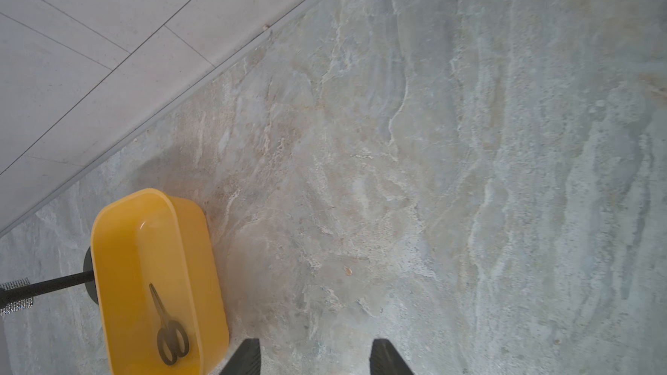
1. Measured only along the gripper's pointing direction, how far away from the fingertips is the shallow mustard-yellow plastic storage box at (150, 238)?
The shallow mustard-yellow plastic storage box is 282 millimetres ahead.
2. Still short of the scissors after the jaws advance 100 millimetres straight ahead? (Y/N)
Y
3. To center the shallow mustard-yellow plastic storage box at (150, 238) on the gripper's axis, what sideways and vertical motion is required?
The alignment correction needed for the shallow mustard-yellow plastic storage box at (150, 238) in the end effector's frame is 268 millimetres left and 140 millimetres down.
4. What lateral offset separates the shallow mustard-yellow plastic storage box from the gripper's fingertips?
268 millimetres left.
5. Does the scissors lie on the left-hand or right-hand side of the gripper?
That's left.
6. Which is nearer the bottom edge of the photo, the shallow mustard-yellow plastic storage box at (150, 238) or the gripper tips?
The gripper tips are closer to the bottom edge than the shallow mustard-yellow plastic storage box at (150, 238).
